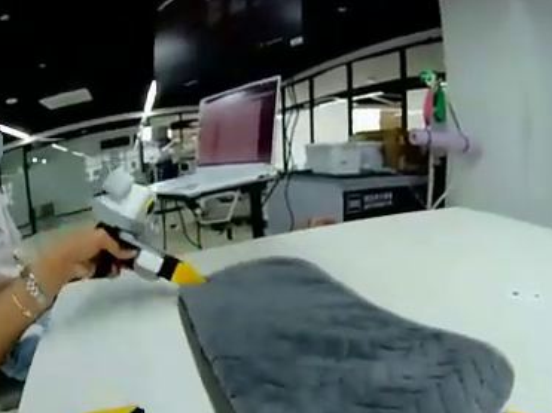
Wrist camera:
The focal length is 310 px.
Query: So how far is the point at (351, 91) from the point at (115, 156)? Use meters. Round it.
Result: The distance is about 4.51 meters.
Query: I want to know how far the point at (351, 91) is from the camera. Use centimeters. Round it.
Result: Around 444 centimeters.
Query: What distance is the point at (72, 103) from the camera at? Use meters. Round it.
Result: Roughly 4.49 meters.
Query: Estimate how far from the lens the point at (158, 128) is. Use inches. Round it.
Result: Somewhere near 234 inches.
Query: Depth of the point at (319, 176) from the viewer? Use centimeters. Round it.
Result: 240 centimeters, roughly.
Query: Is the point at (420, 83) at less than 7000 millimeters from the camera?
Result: yes
